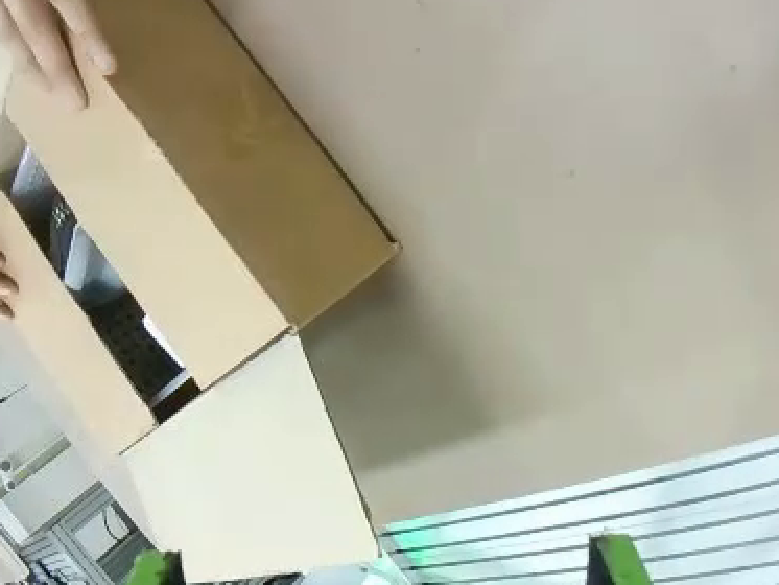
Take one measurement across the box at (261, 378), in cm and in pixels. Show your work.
Real span ≈ 30.8 cm
Opposite edges: (90, 104), (373, 556)
Apparent span = sqrt((373 - 90)^2 + (556 - 104)^2) = 533 px
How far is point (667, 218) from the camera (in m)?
0.34
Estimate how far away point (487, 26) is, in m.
0.34
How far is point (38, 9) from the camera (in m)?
0.36
